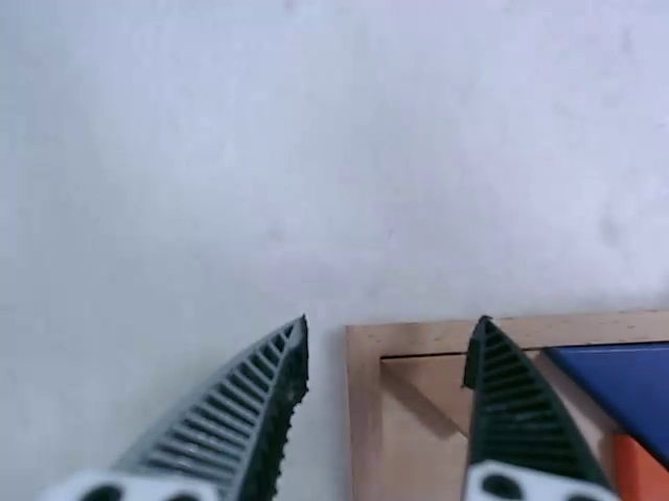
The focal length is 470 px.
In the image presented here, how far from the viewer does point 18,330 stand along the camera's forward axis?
146 mm

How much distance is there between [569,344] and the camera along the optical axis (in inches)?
5.75

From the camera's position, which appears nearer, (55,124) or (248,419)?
(248,419)

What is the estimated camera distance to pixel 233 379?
10.0cm

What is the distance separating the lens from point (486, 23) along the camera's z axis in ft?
0.547

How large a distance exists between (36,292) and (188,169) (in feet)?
0.199

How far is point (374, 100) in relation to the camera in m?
0.161

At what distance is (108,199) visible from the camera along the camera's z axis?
0.500ft

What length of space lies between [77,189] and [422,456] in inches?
5.42

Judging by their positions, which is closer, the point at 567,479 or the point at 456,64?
the point at 567,479

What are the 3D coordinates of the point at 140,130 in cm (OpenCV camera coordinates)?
(-6.4, -4.0, 15.6)

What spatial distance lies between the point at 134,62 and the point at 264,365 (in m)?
0.116

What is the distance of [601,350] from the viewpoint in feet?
0.479

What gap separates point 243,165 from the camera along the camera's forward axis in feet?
0.512

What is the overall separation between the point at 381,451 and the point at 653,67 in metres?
0.163

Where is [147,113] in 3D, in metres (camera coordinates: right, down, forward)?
(-0.062, -0.046, 0.157)
